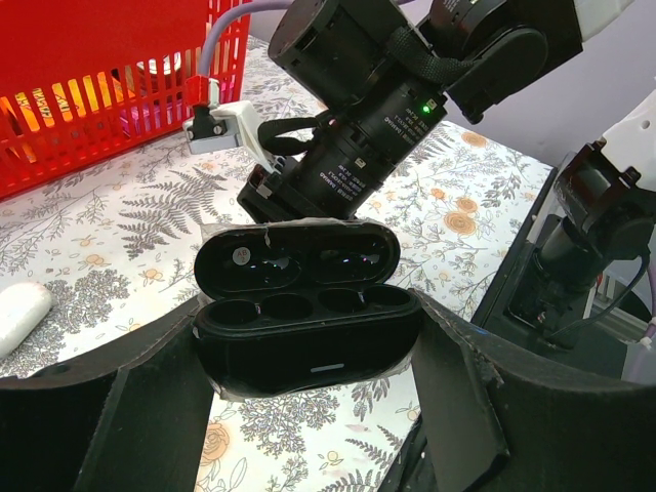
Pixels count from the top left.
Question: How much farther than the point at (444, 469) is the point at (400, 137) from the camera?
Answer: 15.5 cm

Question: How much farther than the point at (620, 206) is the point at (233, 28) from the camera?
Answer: 16.3 cm

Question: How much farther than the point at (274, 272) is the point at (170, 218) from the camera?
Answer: 31.2 cm

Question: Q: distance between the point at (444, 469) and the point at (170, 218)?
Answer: 39.4 cm

